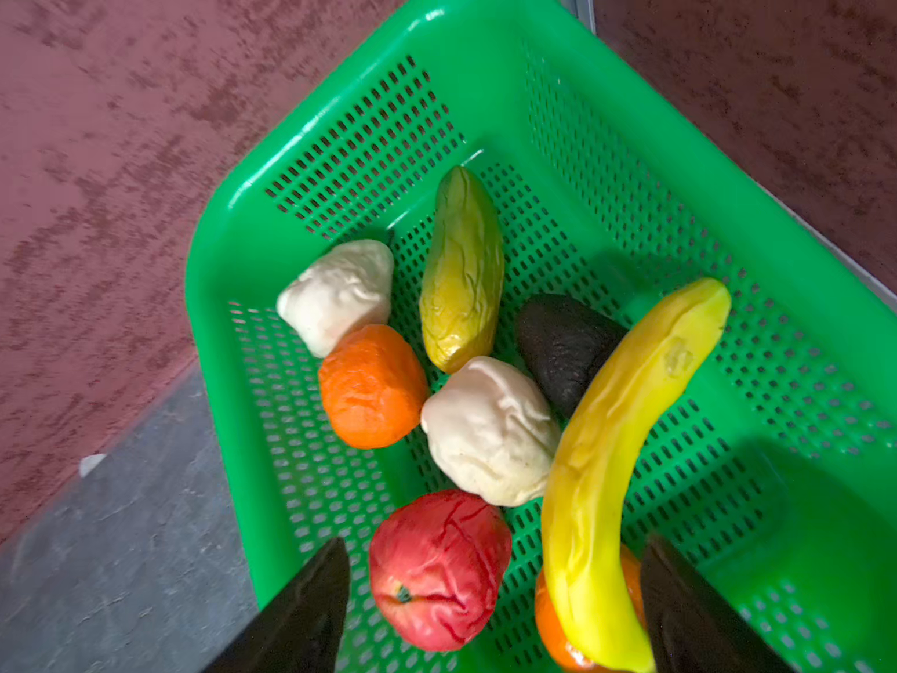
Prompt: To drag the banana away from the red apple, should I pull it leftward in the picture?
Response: no

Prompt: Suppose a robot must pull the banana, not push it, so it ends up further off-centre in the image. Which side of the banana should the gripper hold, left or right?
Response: right

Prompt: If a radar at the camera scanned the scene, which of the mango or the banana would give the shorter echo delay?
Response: the banana

